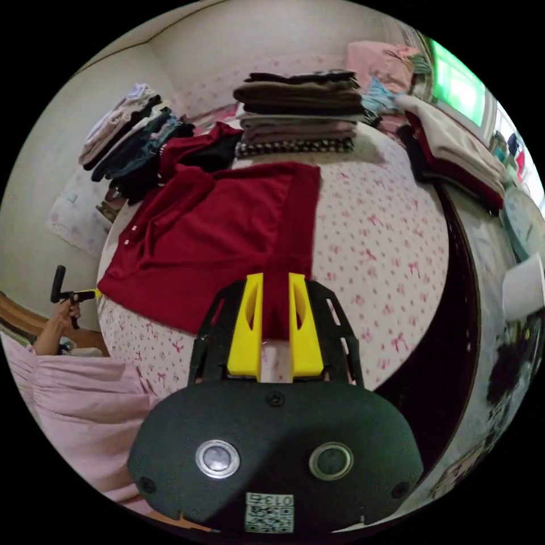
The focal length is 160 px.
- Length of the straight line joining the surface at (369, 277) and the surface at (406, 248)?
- About 11.6 centimetres apart.
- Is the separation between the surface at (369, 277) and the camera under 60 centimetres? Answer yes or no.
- Yes.
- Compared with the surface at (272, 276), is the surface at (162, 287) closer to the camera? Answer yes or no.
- No.
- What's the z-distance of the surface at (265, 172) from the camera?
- Its depth is about 38.1 centimetres.
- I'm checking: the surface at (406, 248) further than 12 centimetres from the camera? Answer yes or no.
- Yes.
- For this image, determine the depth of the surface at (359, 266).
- The camera is 27.0 centimetres from the surface at (359, 266).
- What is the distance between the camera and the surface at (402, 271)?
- It's 24.7 centimetres away.
